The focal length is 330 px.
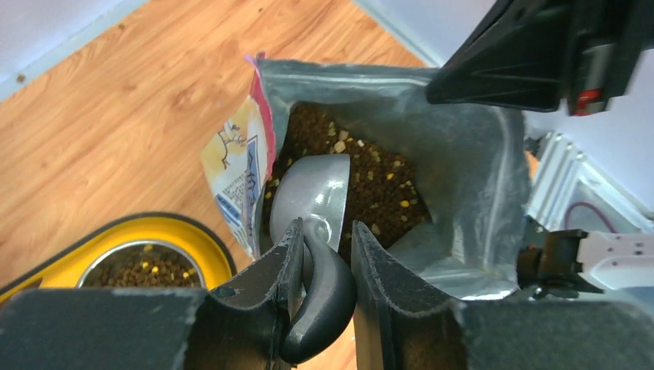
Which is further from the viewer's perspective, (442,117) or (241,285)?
(442,117)

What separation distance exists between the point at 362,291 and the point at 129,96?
1.660 ft

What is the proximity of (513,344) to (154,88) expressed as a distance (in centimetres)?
55.8

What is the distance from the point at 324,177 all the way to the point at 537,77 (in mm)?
134

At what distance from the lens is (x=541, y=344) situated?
0.032m

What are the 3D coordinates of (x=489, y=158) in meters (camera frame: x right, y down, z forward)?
(0.116, -0.022, 0.247)

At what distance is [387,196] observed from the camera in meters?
0.386

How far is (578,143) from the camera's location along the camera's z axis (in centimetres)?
68.4

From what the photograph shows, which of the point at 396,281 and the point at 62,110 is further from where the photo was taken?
the point at 62,110

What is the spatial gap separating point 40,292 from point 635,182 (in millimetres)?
911

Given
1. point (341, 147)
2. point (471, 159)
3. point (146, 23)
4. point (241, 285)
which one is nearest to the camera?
point (241, 285)

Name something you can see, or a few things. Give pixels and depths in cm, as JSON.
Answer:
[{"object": "open bag", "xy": [471, 154], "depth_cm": 27.2}, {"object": "grey metal scoop", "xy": [312, 193], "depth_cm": 17.8}, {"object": "pet food", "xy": [381, 181], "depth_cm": 39.2}]

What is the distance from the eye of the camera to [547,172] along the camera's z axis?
0.654 m

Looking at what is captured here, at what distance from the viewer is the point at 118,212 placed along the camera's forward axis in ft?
1.423

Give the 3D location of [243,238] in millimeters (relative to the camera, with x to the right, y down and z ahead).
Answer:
(-102, 58, 379)

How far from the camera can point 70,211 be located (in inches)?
16.50

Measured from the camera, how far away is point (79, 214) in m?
0.421

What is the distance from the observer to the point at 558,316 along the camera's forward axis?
3.3cm
